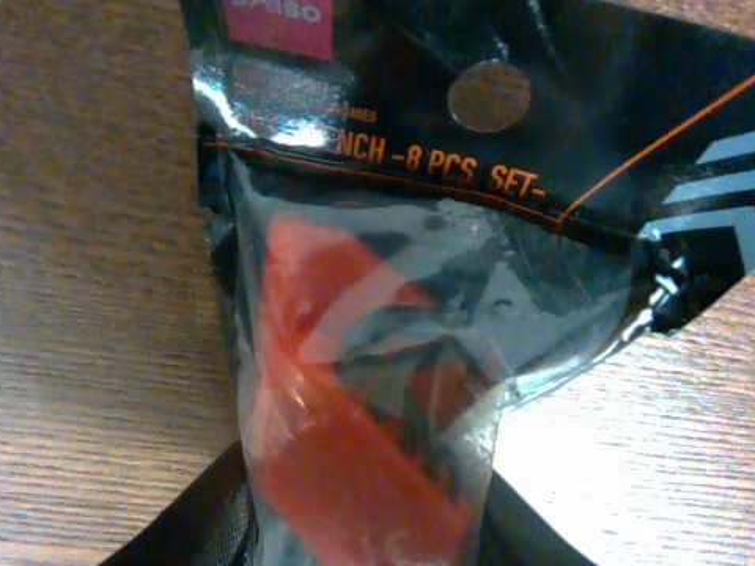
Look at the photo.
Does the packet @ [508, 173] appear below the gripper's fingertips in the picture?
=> No.
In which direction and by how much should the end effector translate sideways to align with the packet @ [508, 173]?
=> Right 24mm.
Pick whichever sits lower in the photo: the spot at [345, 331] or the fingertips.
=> The fingertips.
